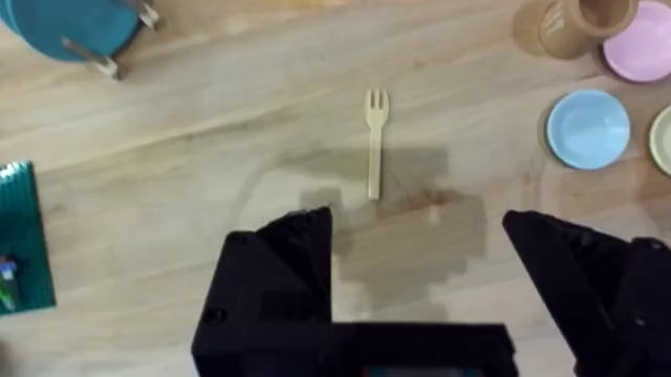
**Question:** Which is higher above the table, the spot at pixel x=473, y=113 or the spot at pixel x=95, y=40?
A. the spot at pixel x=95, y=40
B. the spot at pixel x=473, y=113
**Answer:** A.

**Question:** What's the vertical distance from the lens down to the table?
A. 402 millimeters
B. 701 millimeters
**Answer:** A.

